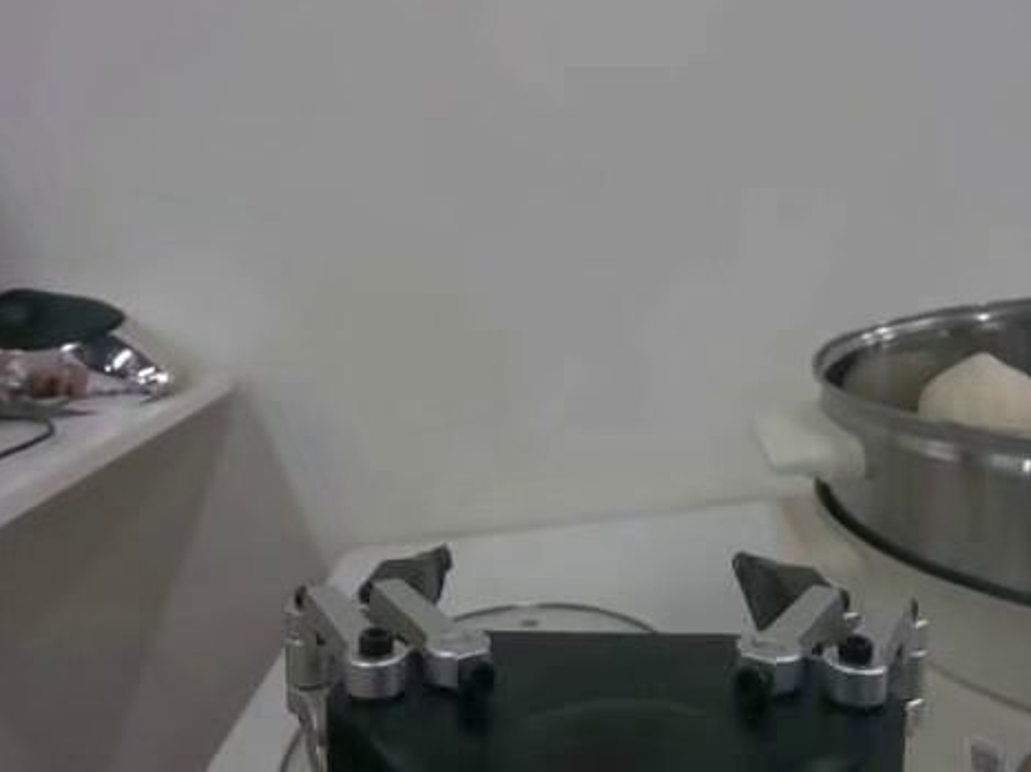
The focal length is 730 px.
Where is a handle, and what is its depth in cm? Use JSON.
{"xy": [813, 450], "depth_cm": 35.7}
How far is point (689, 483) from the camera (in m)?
0.757
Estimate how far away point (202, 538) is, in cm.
78.9
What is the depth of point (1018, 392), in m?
0.441
